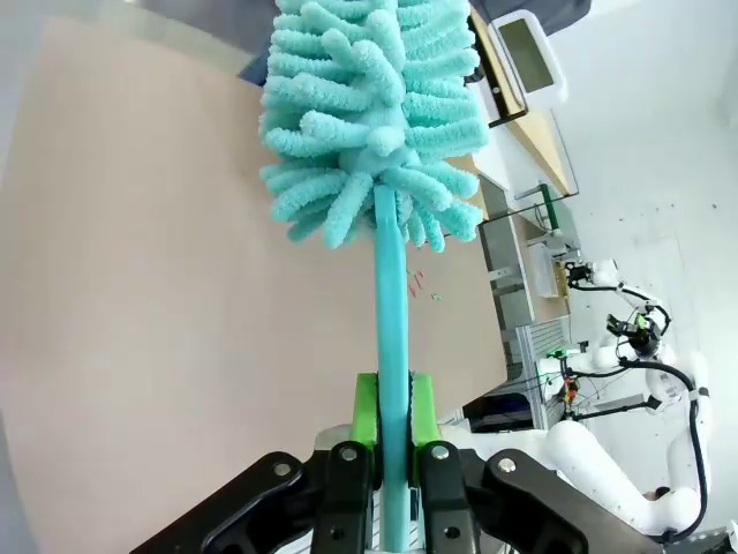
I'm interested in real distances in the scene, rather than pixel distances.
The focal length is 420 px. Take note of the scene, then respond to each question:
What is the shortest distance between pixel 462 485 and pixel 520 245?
204.3cm

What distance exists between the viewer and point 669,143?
271.6 centimetres

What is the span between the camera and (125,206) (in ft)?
1.280

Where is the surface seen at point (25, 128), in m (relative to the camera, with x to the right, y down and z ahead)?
(-0.349, -0.157, 0.298)

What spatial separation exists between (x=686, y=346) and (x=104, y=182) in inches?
144.09

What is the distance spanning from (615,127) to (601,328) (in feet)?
5.436

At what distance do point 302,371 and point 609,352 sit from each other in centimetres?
173.0

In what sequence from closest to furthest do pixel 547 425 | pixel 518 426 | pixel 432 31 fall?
pixel 432 31 → pixel 547 425 → pixel 518 426

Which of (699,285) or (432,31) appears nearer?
(432,31)

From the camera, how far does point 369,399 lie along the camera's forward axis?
4.98 inches

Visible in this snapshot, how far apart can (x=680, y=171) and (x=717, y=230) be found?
1.879 ft

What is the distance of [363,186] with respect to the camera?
0.416ft

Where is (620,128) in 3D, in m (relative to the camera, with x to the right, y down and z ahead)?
(2.090, -1.291, 2.884)

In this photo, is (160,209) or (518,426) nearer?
(160,209)

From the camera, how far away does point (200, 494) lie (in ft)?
1.244

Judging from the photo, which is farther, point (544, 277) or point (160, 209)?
point (544, 277)

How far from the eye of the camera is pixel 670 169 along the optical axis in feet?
8.952

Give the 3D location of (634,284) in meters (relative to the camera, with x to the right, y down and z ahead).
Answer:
(2.159, 0.006, 2.944)

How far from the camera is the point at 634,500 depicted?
28.24 inches

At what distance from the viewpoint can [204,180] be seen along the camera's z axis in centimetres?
48.6

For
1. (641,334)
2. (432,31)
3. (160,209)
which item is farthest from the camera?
(641,334)

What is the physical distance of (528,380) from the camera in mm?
1979

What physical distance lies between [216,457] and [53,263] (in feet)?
0.867
